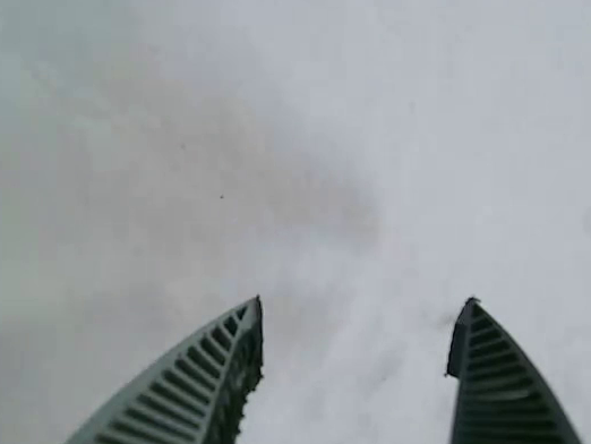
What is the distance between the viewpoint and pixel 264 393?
14.2 centimetres

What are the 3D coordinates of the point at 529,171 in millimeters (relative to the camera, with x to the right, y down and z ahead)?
(69, -15, 152)

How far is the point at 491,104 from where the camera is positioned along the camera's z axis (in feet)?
0.500

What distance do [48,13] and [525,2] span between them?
0.454ft

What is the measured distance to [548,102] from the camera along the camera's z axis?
154 millimetres

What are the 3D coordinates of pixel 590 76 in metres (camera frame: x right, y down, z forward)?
(0.090, -0.044, 0.157)

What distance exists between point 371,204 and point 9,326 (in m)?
0.105

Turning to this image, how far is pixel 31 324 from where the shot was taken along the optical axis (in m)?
0.138

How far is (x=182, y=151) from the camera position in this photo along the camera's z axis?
5.61 inches

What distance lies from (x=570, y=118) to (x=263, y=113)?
9.2cm

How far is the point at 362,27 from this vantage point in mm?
149

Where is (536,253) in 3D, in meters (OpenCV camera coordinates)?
(0.071, 0.009, 0.152)

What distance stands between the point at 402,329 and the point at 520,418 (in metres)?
0.060

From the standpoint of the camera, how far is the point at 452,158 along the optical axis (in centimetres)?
15.0

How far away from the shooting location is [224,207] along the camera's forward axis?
0.469 feet

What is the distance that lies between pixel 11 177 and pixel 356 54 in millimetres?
102

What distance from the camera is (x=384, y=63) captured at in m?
0.149

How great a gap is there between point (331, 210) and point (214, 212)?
1.30 inches
